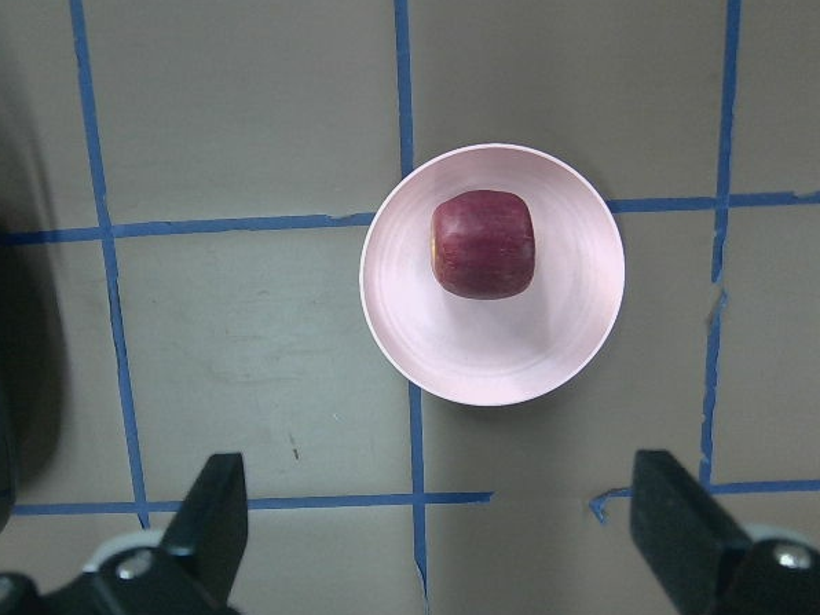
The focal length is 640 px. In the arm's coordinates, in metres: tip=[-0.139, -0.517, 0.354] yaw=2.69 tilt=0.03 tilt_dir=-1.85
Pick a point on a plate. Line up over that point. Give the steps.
Plate: pixel (504, 351)
Going straight down, the gripper lands at: (418, 281)
Gap right in the picture: about 0.068 m
Gap up in the picture: about -0.057 m
Picture right, in the arm's axes = (cos(yaw), sin(yaw)) = (cos(2.69), sin(2.69)) = (-0.900, 0.436)
Picture up, in the arm's axes = (-sin(yaw), cos(yaw)) = (-0.436, -0.900)
Move = gap right * picture right + gap up * picture up = 0.068 * (-0.900, 0.436) + (-0.057) * (-0.436, -0.900) = (-0.036, 0.081) m
Target = tip + move = (-0.139, -0.517) + (-0.036, 0.081) = (-0.175, -0.436) m
Length of the move = sqrt((-0.036)^2 + 0.081^2) = 0.089 m
Lined up already (within 0.02 m)? 0.089 >= 0.02, so no
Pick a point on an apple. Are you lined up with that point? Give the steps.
Apple: pixel (482, 227)
Going straight down, the gripper lands at: (418, 281)
Gap right in the picture: about 0.041 m
Gap up in the picture: about 0.046 m
Picture right, in the arm's axes = (cos(yaw), sin(yaw)) = (cos(2.69), sin(2.69)) = (-0.900, 0.436)
Picture up, in the arm's axes = (-sin(yaw), cos(yaw)) = (-0.436, -0.900)
Move = gap right * picture right + gap up * picture up = 0.041 * (-0.900, 0.436) + 0.046 * (-0.436, -0.900) = (-0.057, -0.024) m
Target = tip + move = (-0.139, -0.517) + (-0.057, -0.024) = (-0.196, -0.541) m
Length of the move = sqrt((-0.057)^2 + (-0.024)^2) = 0.062 m
Lined up (within 0.02 m)? 0.062 >= 0.02, so no
